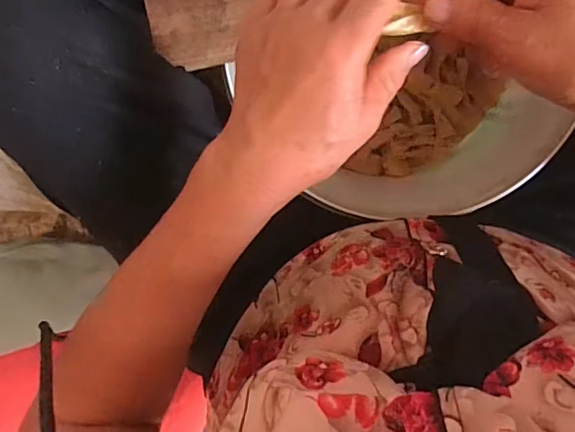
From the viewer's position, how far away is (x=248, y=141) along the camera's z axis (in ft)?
0.82

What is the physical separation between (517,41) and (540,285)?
6.08 inches

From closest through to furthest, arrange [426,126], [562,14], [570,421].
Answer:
[570,421], [562,14], [426,126]

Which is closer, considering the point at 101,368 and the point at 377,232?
the point at 101,368

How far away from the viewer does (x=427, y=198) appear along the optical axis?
0.46 meters

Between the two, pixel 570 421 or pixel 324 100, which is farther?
pixel 324 100

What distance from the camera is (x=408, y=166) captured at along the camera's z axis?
1.921 ft

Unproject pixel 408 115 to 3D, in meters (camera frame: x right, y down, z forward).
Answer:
(0.145, -0.120, 0.561)

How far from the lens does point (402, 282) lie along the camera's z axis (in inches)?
11.94

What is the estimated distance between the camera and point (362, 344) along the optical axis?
0.953ft

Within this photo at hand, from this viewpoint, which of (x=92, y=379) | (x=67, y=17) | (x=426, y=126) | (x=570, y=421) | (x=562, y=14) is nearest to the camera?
(x=570, y=421)

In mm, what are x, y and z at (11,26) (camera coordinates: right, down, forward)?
(-178, -122, 306)

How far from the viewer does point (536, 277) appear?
31.0 cm

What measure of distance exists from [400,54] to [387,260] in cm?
13.4

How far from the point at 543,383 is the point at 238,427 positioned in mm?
139

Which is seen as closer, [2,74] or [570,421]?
[570,421]

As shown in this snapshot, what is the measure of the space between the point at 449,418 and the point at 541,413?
3.9 cm

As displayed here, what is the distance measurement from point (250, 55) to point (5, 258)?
0.28m

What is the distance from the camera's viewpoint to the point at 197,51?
378mm

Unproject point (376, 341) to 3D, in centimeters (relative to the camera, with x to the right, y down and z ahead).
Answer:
(5.2, 7.2, 28.9)

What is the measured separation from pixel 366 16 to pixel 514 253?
19.4cm

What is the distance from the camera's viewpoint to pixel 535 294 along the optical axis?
0.969 ft

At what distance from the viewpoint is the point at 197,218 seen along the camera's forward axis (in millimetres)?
266
